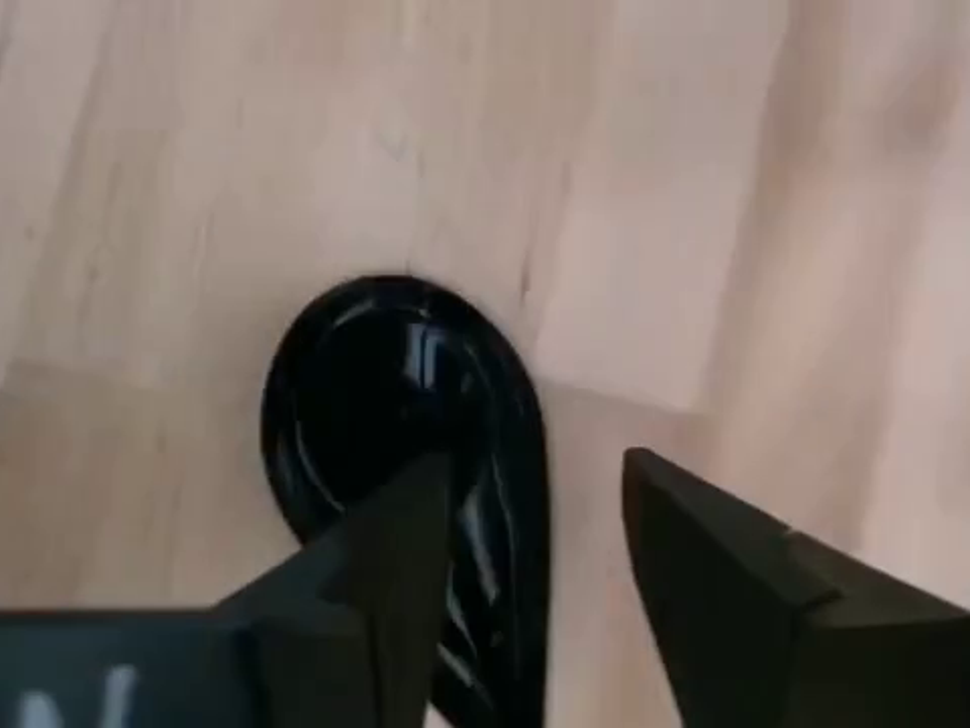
Across and up/down, how far is the glossy black teardrop-shaped mini plate @ (403, 413) from where the TCP is pointing?
A. 2.4 centimetres right, 1.0 centimetres up B. 2.4 centimetres left, 1.0 centimetres up
B
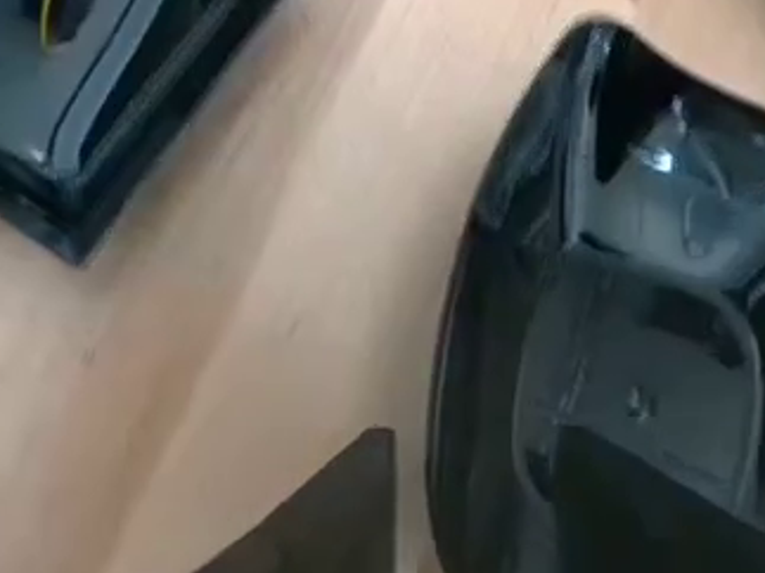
Across and up/down, how far is the rounded plate @ (702, 372) from where the TCP is pointing?
A. 2.8 centimetres left, 1.4 centimetres up B. 2.8 centimetres right, 1.4 centimetres up
B
